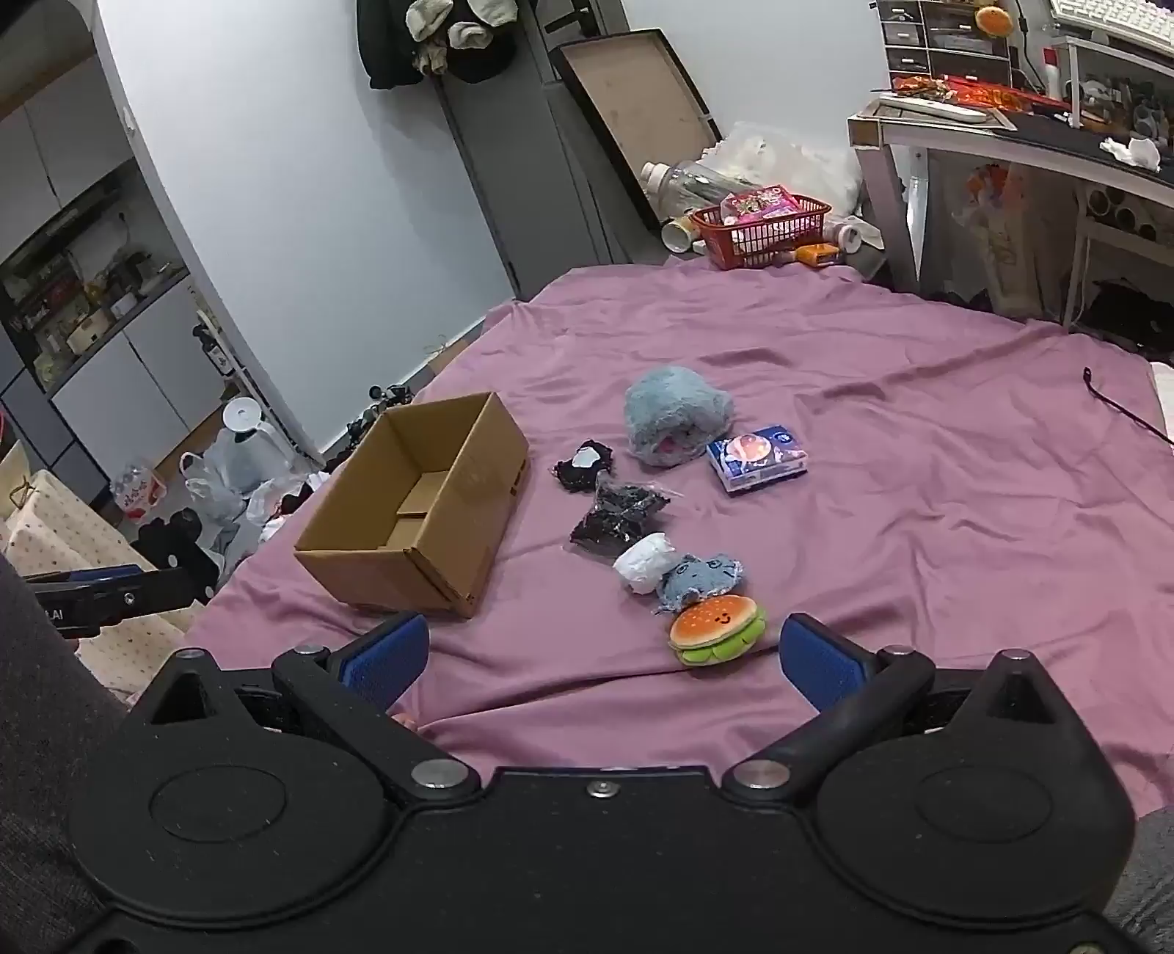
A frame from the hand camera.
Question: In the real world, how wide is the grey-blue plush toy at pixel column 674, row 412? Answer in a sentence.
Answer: That'd be about 8.9 cm.

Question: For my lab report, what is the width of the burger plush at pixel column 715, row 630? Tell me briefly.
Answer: Best guess: 5.8 cm.

